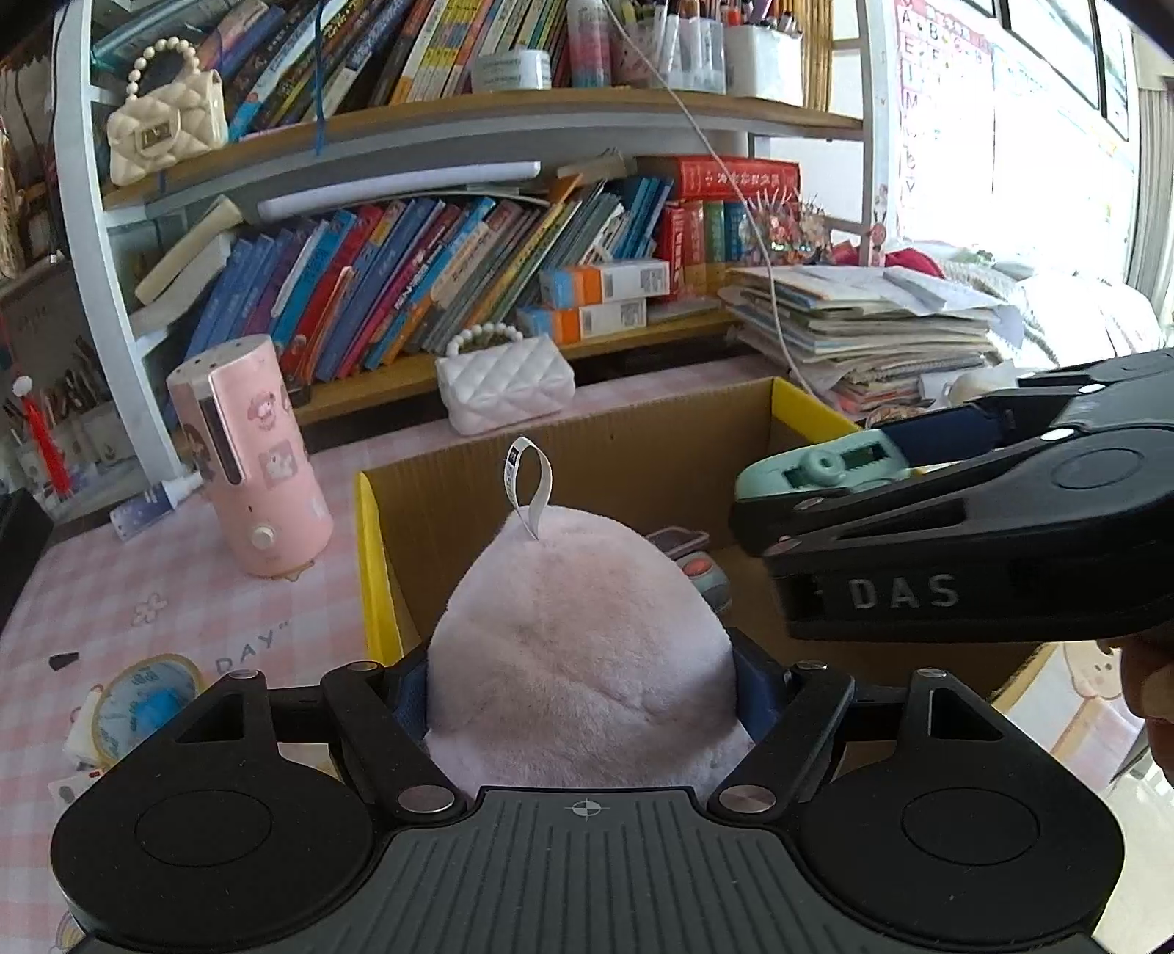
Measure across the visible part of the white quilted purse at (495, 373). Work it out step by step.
Physical span ~ 12.5 cm
Edge pixels: (439, 390), (562, 355)
Span in the image = sqrt((562 - 439)**2 + (390 - 355)**2) = 128 px
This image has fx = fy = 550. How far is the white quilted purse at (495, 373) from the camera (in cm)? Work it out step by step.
Depth = focal length * physical span / span in the image = 550 * 12.5 / 128 = 53.7 cm
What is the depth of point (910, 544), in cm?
7.5
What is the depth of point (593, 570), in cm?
11.0
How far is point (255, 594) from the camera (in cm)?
34.7
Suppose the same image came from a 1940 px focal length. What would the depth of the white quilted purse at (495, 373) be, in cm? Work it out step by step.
Depth = focal length * physical span / span in the image = 1940 * 12.5 / 128 = 189.5 cm
